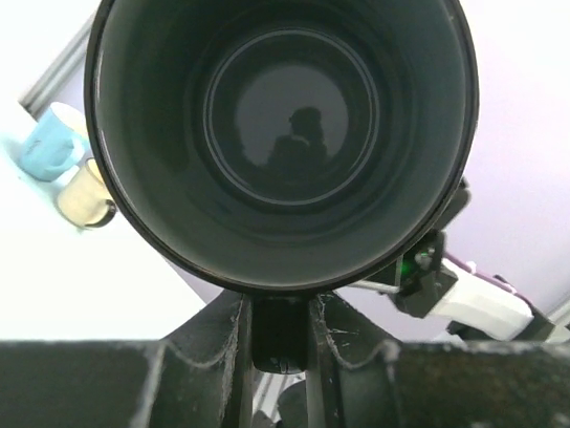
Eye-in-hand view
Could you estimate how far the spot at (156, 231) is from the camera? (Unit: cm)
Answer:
9.8 cm
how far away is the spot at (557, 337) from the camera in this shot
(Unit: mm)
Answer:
565 mm
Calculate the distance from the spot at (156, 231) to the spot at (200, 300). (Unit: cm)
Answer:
72.0 cm
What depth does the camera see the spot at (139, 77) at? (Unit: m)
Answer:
0.105 m
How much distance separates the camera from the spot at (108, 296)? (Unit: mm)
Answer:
585 mm
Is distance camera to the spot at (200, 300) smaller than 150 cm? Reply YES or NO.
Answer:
YES
